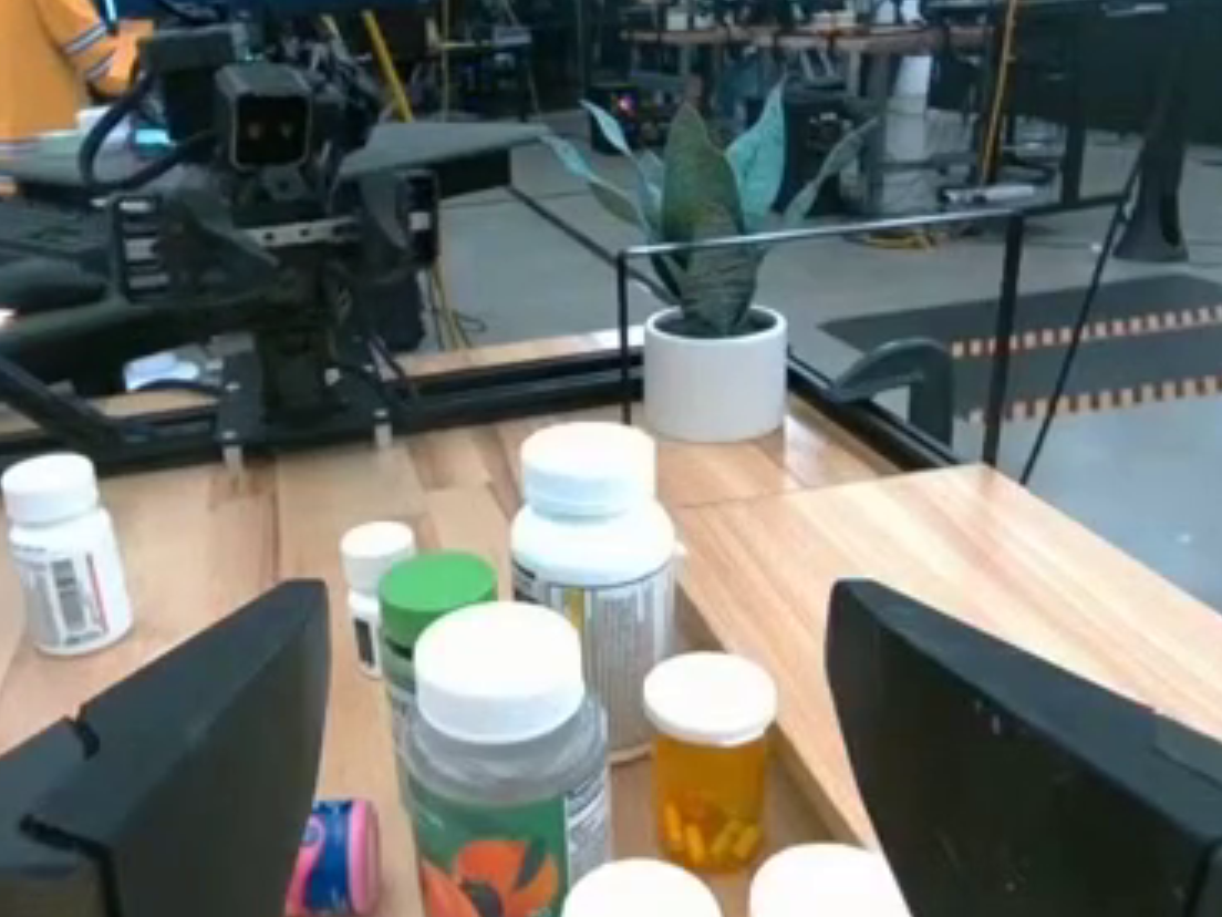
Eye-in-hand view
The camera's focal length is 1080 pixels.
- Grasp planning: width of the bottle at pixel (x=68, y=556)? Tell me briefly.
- For the bottle at pixel (x=68, y=556), the width is 1.8 inches.
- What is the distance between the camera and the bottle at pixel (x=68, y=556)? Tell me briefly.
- Relative to the camera, the bottle at pixel (x=68, y=556) sits at a depth of 20.7 inches.
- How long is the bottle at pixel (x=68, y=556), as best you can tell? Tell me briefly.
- At its longest, the bottle at pixel (x=68, y=556) measures roughly 4.0 inches.
